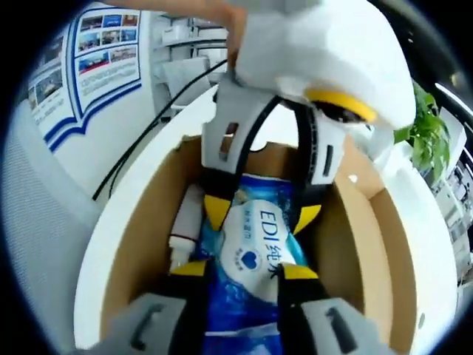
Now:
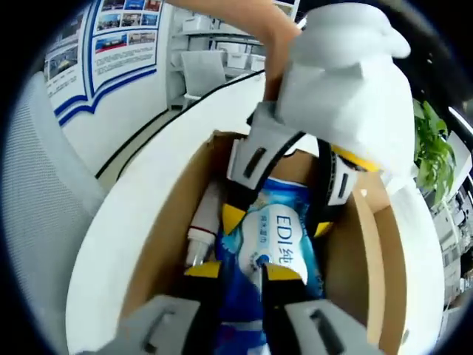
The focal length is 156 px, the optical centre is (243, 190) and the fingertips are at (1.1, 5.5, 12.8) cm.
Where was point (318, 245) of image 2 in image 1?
[305, 241]
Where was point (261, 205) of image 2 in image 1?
[243, 200]
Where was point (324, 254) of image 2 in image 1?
[314, 247]
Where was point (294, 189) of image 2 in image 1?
[274, 185]
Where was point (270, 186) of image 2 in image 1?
[249, 182]
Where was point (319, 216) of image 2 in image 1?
[302, 202]
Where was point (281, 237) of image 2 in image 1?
[267, 233]
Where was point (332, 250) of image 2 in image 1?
[322, 242]
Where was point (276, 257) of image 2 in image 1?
[264, 254]
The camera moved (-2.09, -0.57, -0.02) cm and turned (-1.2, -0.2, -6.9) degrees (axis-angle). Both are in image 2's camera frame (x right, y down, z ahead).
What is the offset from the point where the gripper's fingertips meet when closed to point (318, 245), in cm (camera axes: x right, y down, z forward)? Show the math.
In image 1: (305, 241)
Lens distortion: too large to triangulate
Depth by eye ~ 15.3 cm
Right of the camera ~ 8.4 cm
Down from the camera ~ 6.3 cm
From the fingertips = (right, down, depth) - fingertips = (8.4, 6.3, 15.3) - (1.1, 5.5, 12.8) = (7.3, 0.8, 2.5) cm
Between the fingers? no
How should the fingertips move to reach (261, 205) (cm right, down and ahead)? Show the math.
In image 1: (243, 200)
Lens distortion: small
Without the rotation = (243, 200) rotated by (1.2, 0.2, 6.9) degrees = (243, 197)
Shift in x = 243 - 261 = -18 px
Pixels from centre = 243 - 243 = 0 px
Depth = (focal length * move right - pixels from centre * move ahead) / shift = (156 * (-2.09) - 0 * (-0.02)) / (-18) = (-326.04 - 0) / (-18) = -326.04 / (-18) = 18.1 cm
Right of the camera = (x - centre x) * depth / focal length = (261 - 243) * 18.1 / 156 = 2.1 cm
Down from the camera = (y - centre y) * depth / focal length = (205 - 190) * 18.1 / 156 = 1.7 cm
From the fingertips = (right, down, depth) - fingertips = (2.1, 1.7, 18.1) - (1.1, 5.5, 12.8) = (1.0, -3.8, 5.3) cm
Between the fingers? no
